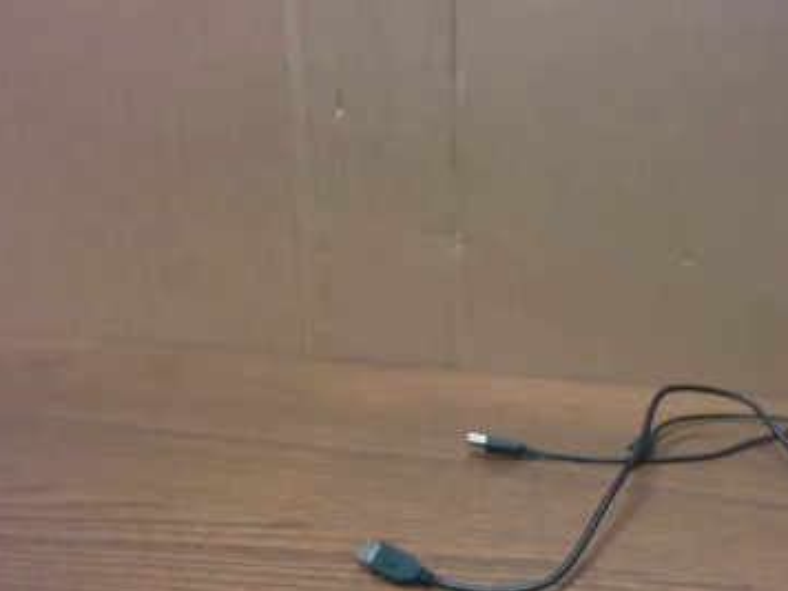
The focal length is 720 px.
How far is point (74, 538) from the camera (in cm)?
42.6
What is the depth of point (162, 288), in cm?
69.7
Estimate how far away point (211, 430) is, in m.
0.55
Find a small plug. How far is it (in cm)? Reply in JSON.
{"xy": [381, 556], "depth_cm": 39.7}
